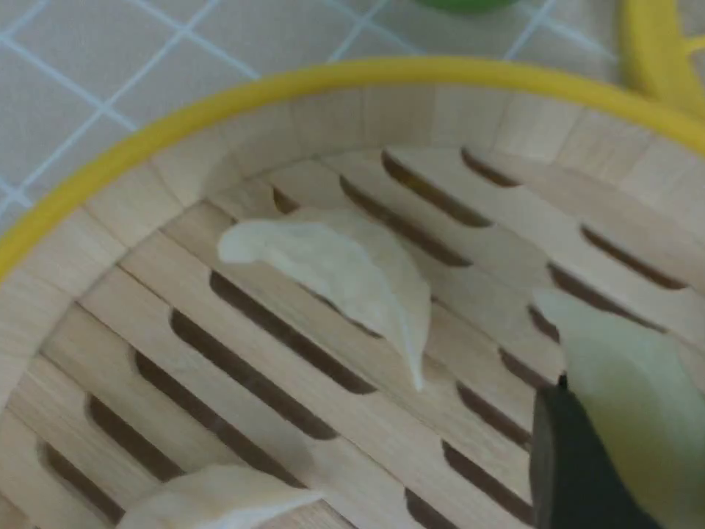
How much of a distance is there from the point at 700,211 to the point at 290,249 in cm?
12.0

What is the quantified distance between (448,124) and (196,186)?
0.079 meters

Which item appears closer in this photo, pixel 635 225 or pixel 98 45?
pixel 635 225

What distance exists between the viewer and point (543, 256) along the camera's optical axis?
7.84 inches

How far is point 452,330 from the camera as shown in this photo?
0.629ft

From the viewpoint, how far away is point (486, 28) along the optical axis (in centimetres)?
24.2

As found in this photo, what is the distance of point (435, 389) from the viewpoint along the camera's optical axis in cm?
18.6

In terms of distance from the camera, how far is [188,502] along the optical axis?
0.162m

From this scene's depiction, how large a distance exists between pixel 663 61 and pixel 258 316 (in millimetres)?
153

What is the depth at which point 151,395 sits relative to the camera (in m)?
0.188

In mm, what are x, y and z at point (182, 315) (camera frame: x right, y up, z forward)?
(-49, -15, 195)

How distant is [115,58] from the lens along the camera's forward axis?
24.0 cm

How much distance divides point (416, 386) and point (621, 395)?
69mm

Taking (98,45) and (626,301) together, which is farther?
(98,45)

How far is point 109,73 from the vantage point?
237 millimetres

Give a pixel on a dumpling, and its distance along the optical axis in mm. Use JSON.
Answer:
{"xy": [606, 345], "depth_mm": 130}

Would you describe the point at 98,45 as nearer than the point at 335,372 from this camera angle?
No

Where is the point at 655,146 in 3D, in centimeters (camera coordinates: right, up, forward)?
(8.5, 3.3, 18.6)
